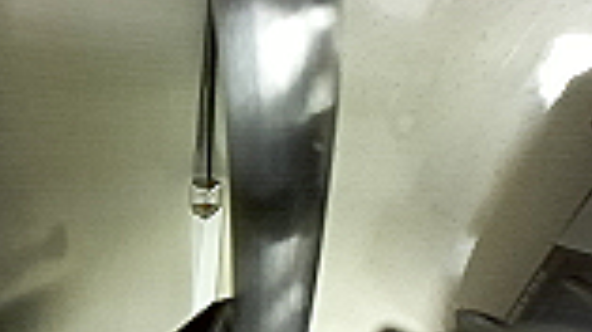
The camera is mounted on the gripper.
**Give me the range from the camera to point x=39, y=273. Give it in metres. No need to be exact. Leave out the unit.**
0.32

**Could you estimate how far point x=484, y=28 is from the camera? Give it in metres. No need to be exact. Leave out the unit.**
0.58

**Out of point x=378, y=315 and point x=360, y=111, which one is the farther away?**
point x=378, y=315

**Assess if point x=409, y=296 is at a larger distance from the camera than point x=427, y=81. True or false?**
true

